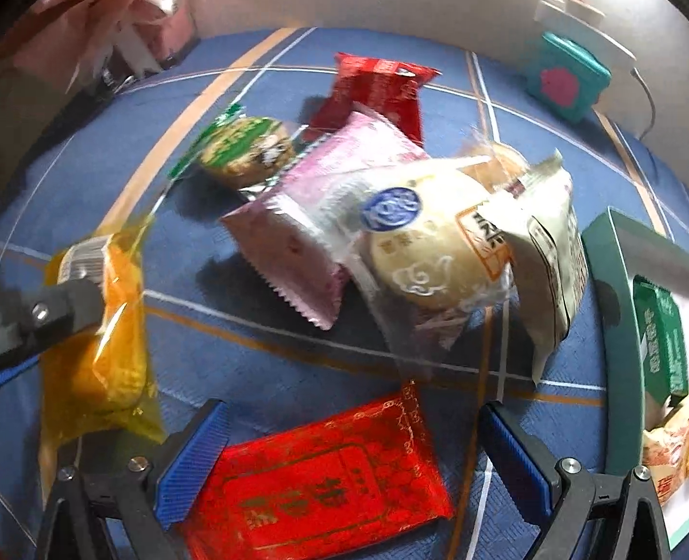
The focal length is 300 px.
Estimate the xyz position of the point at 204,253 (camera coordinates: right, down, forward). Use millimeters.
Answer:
(-63, -13, 123)

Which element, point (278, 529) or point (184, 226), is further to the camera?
point (184, 226)

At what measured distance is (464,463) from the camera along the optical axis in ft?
0.30

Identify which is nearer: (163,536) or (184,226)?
(163,536)

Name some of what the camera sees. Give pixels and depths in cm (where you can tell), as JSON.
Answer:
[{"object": "flat red packet", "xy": [322, 486], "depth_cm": 8.4}, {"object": "small teal box", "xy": [568, 74]}, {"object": "green box", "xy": [611, 283]}, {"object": "green-wrapped pastry", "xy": [245, 148]}, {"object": "clear-wrapped pale bun", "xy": [433, 243]}, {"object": "pink packet", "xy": [308, 225], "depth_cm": 9.6}]

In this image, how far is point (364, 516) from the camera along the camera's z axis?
0.08 metres

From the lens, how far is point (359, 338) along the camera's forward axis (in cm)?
11.1

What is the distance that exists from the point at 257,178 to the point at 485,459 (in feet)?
0.51

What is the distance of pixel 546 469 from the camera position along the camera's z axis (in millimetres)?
56

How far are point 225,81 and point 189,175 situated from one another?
3.63 inches

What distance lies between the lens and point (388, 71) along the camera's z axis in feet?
0.46

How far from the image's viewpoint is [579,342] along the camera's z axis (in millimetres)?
110

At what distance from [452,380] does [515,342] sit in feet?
0.11

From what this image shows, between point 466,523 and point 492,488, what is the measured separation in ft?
0.06

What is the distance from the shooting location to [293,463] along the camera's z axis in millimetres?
88

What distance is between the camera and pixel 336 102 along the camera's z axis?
0.15 m

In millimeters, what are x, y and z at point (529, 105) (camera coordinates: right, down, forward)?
(156, -157, 188)
